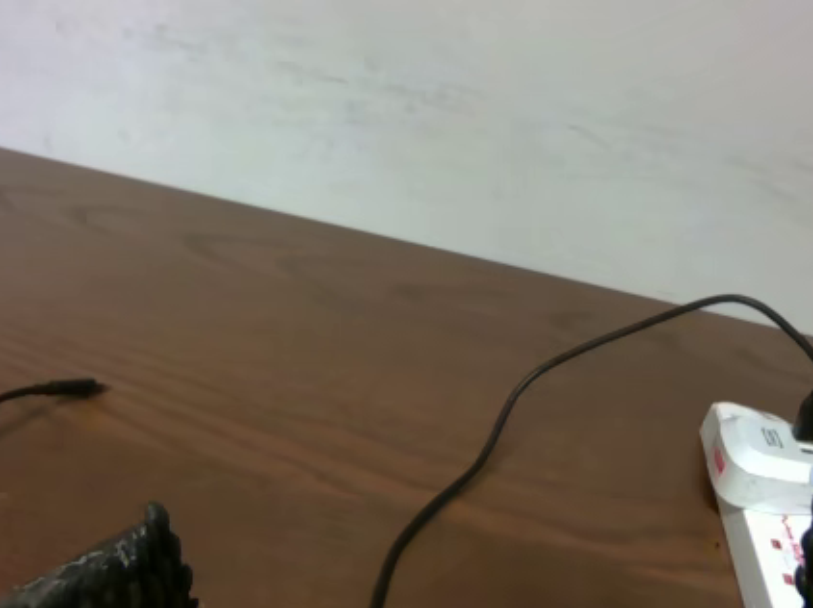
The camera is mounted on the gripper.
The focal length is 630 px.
In the left-right direction, the white adapter at pixel (767, 470) is displaced from the claw by 145 mm right.
The fingertips would draw level with the white adapter at pixel (767, 470) after a forward move of 193 mm.
